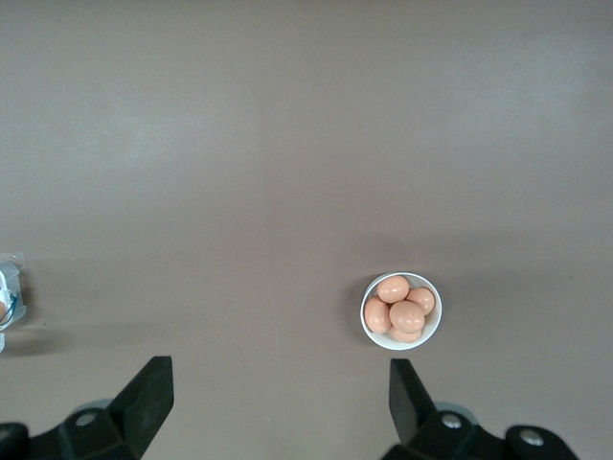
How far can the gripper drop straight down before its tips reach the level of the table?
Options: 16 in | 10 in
16 in
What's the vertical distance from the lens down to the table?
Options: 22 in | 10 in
22 in
